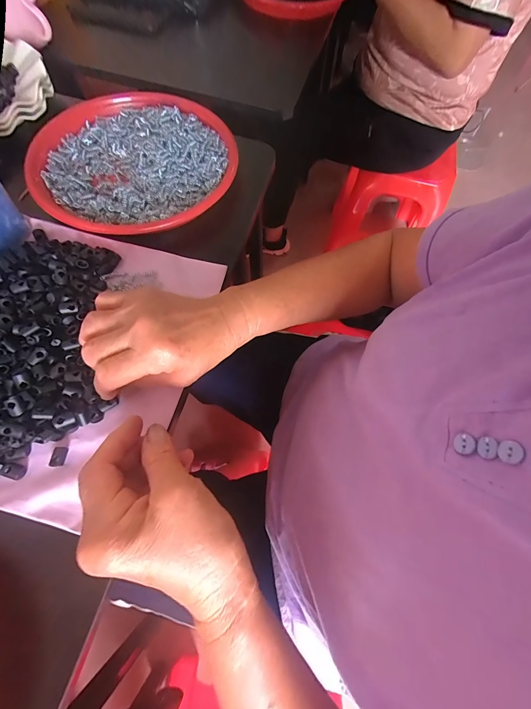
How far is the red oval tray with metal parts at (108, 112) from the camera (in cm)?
37.7
